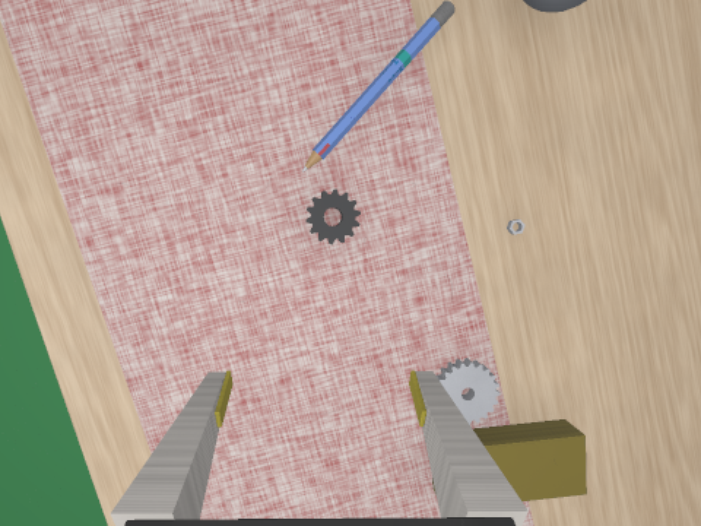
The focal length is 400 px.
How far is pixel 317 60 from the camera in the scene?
26.2 cm

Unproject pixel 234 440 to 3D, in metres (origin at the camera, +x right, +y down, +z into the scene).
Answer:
(-0.085, 0.128, 0.284)

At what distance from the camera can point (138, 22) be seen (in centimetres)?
24.9

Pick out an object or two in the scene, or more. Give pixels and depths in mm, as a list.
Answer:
- nut (520, 227): 287 mm
- block (539, 458): 279 mm
- pencil (380, 84): 259 mm
- gear (342, 208): 259 mm

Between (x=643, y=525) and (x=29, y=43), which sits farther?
(x=643, y=525)

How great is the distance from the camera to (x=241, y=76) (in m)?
0.259

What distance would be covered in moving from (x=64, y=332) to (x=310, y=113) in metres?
0.227

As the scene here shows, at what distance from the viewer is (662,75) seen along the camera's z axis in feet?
0.945

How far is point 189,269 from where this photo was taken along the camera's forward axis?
10.56 inches

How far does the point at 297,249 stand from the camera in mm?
274

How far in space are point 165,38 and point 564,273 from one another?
12.40 inches

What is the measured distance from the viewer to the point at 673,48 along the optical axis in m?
0.287

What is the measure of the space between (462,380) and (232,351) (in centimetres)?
16.2

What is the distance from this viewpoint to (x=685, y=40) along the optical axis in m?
0.287

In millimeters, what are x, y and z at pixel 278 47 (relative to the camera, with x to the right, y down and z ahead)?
(-48, -140, 259)

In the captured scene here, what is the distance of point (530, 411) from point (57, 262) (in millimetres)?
354

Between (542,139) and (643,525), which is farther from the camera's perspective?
(643,525)
